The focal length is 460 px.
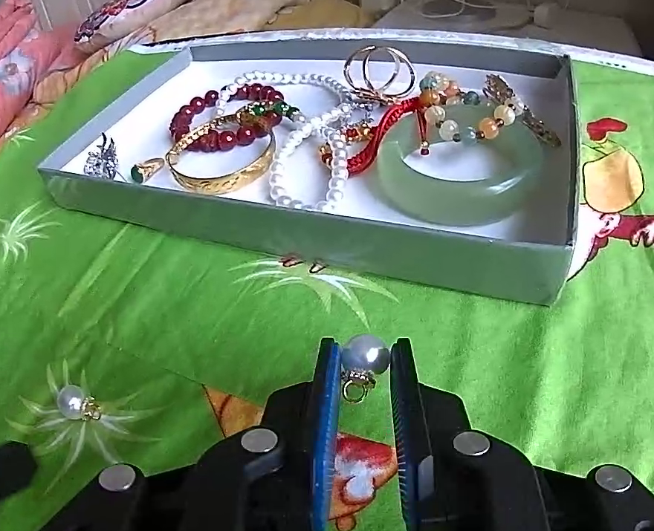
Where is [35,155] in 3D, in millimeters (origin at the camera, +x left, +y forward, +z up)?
(254, 330, 90)

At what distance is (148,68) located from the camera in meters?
0.416

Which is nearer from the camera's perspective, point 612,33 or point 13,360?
point 13,360

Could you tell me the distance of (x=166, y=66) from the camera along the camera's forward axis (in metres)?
0.320

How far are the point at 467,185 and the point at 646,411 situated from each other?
111 mm

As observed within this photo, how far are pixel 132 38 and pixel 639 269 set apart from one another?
948 mm

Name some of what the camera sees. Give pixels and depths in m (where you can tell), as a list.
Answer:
- pearl earring (366, 356): 0.122 m
- grey tray (288, 228): 0.179 m
- jade bangle (463, 190)

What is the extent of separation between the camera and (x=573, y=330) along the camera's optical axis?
0.146 metres

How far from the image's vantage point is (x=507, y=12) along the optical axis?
74.8 cm

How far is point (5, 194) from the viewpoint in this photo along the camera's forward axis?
295 mm

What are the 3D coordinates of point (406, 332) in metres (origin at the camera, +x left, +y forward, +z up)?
(-0.028, 0.160, -0.024)

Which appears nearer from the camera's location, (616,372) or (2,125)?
(616,372)

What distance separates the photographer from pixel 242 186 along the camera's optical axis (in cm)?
23.3

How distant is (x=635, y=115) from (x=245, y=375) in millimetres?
267

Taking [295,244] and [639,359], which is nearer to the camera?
[639,359]

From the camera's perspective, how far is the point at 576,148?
16.8 centimetres

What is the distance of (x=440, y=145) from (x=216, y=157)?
12.7 cm

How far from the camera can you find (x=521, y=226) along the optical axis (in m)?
0.179
